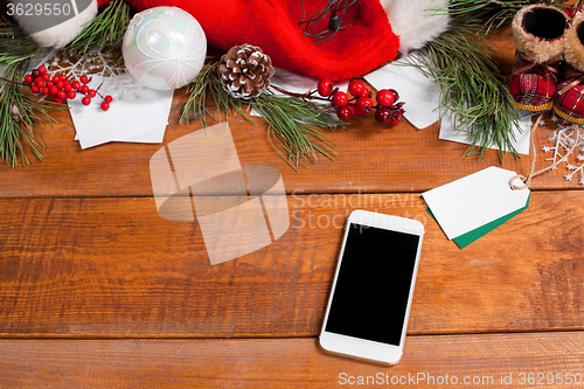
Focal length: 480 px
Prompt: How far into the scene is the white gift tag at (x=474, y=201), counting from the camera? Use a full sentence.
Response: The white gift tag at (x=474, y=201) sits 46.1 cm from the camera.

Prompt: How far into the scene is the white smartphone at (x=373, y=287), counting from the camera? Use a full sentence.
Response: The white smartphone at (x=373, y=287) sits 43.6 cm from the camera.

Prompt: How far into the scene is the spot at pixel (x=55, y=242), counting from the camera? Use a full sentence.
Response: The spot at pixel (x=55, y=242) sits 46.5 cm from the camera.

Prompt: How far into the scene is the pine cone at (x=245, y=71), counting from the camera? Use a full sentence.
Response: The pine cone at (x=245, y=71) sits 46.1 cm from the camera.

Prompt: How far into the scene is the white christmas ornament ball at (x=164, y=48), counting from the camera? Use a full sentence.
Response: The white christmas ornament ball at (x=164, y=48) sits 45.0 cm from the camera.

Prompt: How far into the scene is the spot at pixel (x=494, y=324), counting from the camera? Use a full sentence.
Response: The spot at pixel (x=494, y=324) sits 43.5 cm from the camera.

